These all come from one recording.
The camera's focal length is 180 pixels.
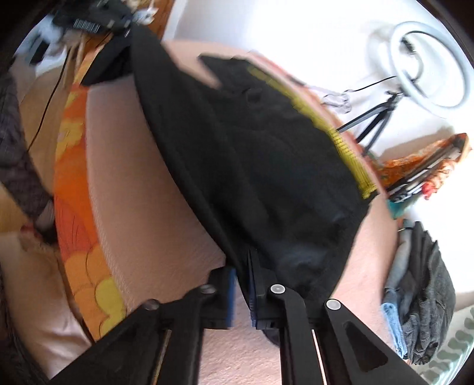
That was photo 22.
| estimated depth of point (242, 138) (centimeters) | 19.7 |
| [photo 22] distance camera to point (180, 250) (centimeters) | 13.1 |
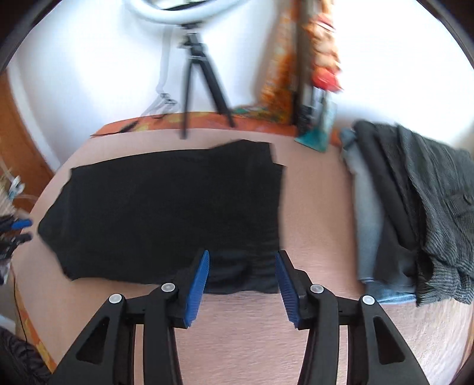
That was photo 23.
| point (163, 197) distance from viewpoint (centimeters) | 21.6 |
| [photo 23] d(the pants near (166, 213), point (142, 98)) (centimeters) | 41.3 |
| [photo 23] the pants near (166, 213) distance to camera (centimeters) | 19.5 |
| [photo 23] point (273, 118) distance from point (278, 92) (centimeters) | 6.6 |
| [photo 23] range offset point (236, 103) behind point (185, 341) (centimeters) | 22.8 |
